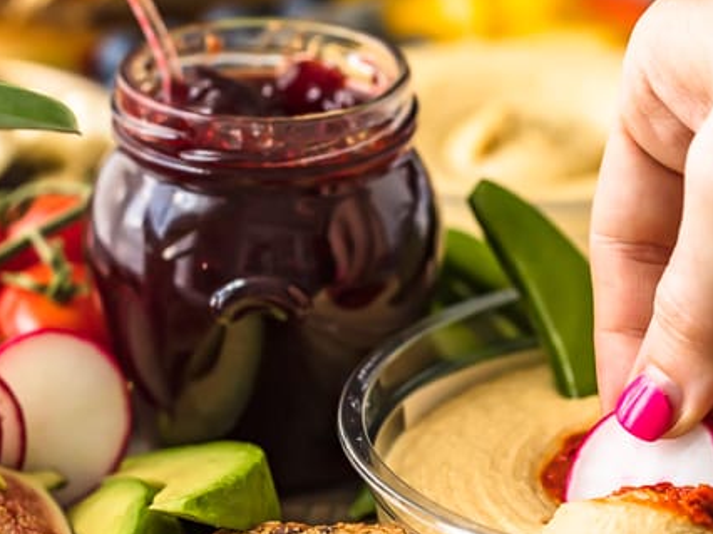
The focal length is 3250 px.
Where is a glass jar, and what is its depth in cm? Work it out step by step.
Location: (260, 241)
Edges: (235, 437), (287, 20)
Size in the image = √((287 - 235)² + (437 - 20)²) = 420 px
True size ≈ 7.5 cm
Distance from the camera = focal length × true size / size in the image = 3250 × 7.5 / 420 = 58.0 cm
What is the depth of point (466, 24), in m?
0.795
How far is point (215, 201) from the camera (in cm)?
57.8
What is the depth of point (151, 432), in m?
0.590
